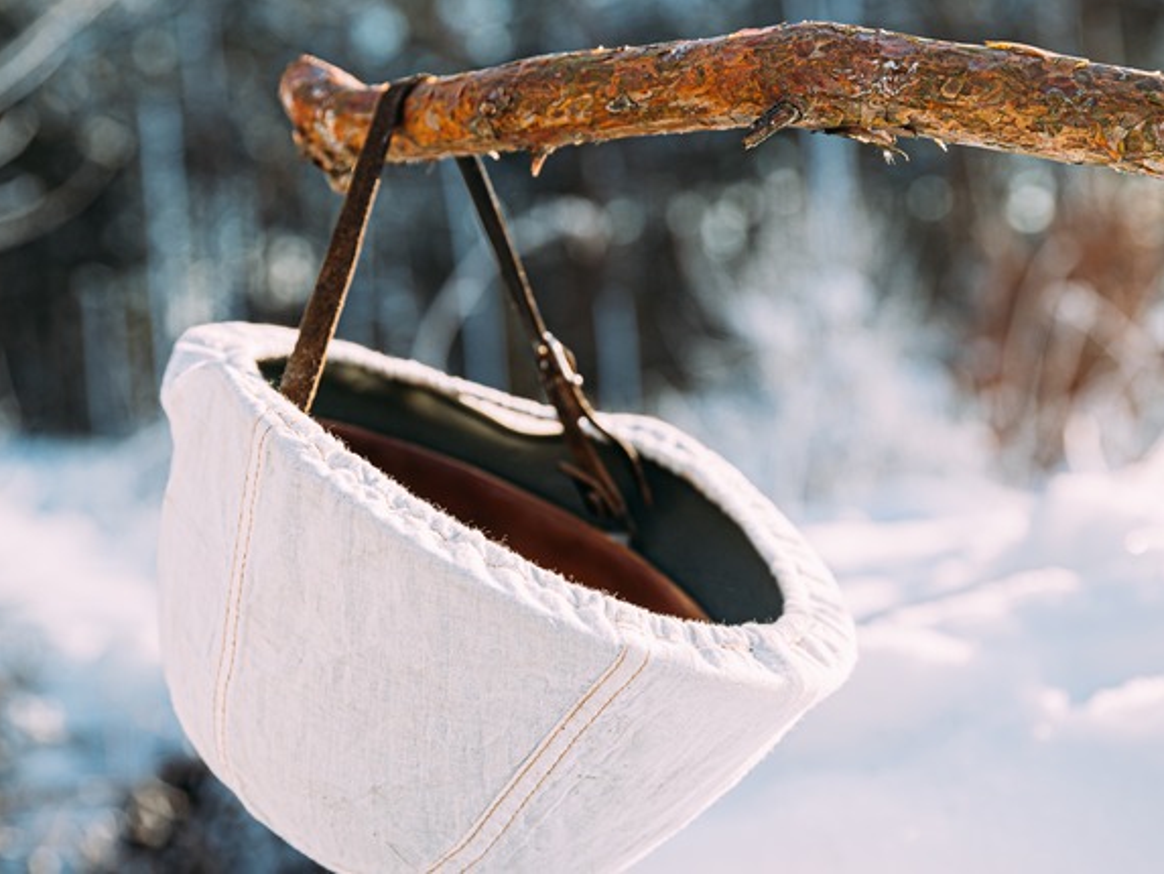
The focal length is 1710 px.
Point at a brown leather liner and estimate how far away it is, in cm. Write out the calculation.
Location: (523, 521)
Endpoints: (324, 419), (709, 618)
Size in the image = sqrt((709 - 324)^2 + (618 - 419)^2) = 433 px
Actual size ≈ 17.0 cm
Distance from the camera = focal length * actual size / size in the image = 1710 * 17.0 / 433 = 67.1 cm
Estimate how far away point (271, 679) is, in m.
0.505
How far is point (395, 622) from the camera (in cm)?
47.9
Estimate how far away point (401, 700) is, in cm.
48.5
